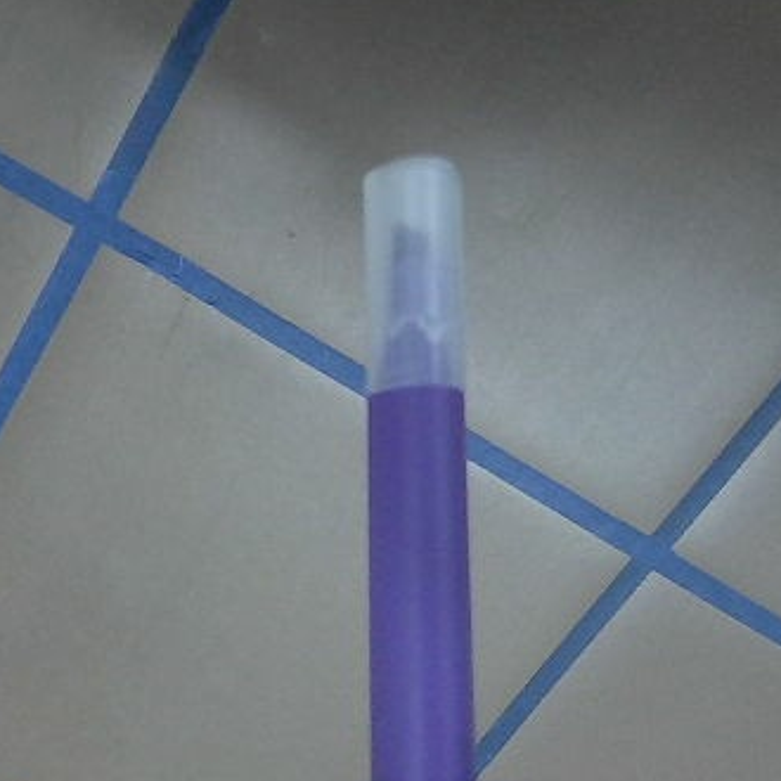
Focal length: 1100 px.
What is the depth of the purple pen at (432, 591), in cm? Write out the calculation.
Physical span ~ 1.4 cm
Opposite edges: (370, 593), (467, 591)
Span in the image = sqrt((467 - 370)**2 + (593 - 591)**2) = 97 px
Depth = focal length * physical span / span in the image = 1100 * 1.4 / 97 = 15.9 cm
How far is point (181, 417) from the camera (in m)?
0.40
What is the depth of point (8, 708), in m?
0.45
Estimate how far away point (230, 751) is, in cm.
45.6
